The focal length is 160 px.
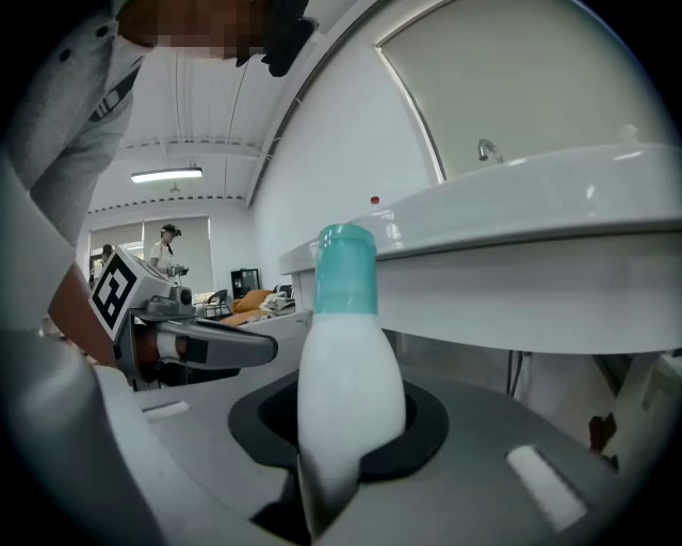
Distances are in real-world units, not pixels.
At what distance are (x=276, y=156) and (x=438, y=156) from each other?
2157 millimetres

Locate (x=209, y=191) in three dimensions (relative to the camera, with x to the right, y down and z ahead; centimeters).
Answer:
(-276.8, -175.5, 256.4)

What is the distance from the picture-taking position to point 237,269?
3.13 meters

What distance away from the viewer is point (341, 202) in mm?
954

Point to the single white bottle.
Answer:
[345, 373]

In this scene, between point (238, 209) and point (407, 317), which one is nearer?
point (407, 317)

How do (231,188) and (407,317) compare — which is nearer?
(407,317)

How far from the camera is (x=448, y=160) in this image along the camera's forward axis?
0.57 m

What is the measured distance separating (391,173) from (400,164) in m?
0.06

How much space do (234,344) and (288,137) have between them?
227.3 cm

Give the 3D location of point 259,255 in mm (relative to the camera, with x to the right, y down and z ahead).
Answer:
(-1654, -404, 2997)

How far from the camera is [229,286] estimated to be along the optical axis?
3.03 m

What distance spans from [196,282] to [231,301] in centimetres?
89.7

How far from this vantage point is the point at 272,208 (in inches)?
82.61

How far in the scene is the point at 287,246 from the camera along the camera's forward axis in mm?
1747

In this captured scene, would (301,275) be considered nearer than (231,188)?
Yes

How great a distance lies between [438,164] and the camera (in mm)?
613

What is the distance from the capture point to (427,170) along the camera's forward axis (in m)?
0.54
